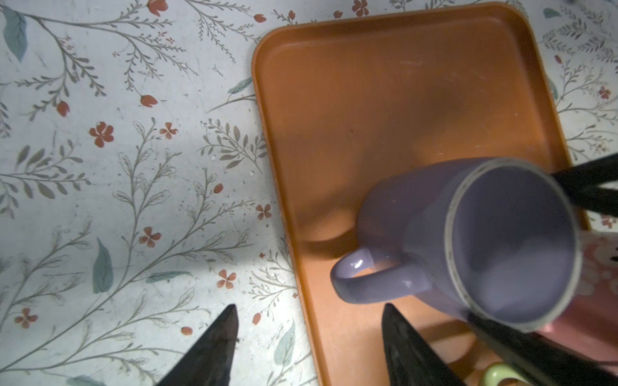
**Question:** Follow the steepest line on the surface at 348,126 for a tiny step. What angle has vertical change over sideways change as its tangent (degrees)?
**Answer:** 0

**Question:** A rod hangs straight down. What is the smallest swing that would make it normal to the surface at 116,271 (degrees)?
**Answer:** 0

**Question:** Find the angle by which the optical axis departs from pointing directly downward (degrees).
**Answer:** 10

